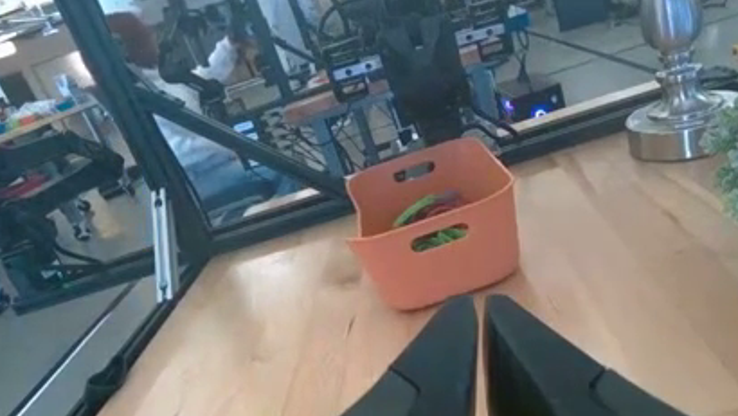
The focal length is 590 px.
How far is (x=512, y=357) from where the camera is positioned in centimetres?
7.9

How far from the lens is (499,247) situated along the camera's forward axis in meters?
0.46

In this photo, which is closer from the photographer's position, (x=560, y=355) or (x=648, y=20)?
(x=560, y=355)

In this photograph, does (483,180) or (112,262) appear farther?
(112,262)

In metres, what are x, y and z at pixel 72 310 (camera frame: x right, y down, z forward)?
(-0.415, 0.146, 0.871)

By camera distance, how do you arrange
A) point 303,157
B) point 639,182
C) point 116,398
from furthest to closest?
point 303,157 > point 639,182 > point 116,398

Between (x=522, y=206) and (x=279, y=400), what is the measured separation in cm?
32.2

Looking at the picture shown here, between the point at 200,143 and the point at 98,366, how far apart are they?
0.998ft

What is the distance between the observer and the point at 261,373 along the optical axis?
1.573 ft

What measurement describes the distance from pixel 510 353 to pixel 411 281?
38.8 cm

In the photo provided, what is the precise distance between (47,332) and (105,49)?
39.2 cm

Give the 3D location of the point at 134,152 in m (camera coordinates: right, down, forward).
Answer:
(-0.288, -0.068, 0.766)

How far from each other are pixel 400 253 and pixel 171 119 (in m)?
0.43

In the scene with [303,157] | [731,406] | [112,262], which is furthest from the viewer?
[112,262]

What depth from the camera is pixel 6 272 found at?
3.160ft

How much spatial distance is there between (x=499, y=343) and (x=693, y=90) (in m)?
0.60

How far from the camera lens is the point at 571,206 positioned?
1.866ft

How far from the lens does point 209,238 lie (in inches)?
32.03

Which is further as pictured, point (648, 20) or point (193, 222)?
point (193, 222)

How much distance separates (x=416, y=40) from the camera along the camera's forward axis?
552 millimetres

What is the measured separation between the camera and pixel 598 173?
2.030 feet

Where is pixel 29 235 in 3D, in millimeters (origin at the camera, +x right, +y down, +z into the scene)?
(-539, 45, 999)

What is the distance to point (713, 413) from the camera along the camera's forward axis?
0.28 m
